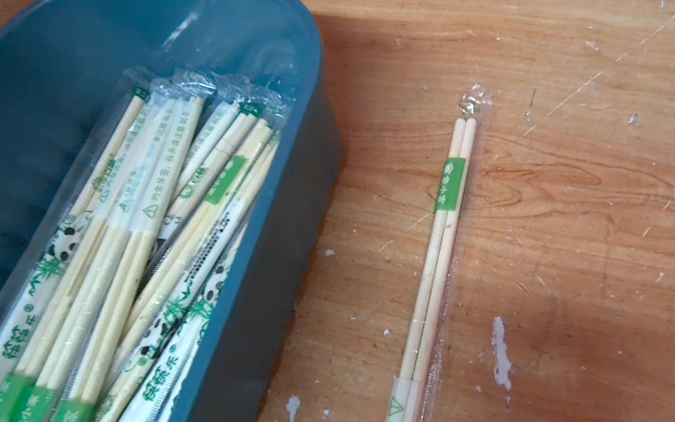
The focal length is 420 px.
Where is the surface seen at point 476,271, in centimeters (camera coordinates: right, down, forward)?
(6.2, 2.5, 17.9)

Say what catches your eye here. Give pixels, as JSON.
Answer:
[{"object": "box", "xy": [296, 203]}]

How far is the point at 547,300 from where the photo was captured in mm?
164

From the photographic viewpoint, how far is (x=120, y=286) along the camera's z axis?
22.5cm

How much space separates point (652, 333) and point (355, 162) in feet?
0.513

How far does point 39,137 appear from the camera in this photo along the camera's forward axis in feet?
0.830

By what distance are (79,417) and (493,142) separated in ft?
0.710

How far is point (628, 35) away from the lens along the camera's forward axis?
0.674 feet

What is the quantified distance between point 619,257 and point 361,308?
0.116 meters

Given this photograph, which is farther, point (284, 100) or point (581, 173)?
point (284, 100)

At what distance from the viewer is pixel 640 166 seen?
0.174 metres

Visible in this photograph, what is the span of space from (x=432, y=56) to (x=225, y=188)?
0.131 m

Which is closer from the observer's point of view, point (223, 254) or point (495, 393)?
point (495, 393)

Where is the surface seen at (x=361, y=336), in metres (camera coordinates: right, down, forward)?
(0.012, 0.052, 0.185)

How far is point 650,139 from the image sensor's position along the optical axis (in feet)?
0.583

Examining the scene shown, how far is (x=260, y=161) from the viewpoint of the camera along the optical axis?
0.235 meters

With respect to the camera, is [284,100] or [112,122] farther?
[112,122]

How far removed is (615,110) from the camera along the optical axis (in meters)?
0.190
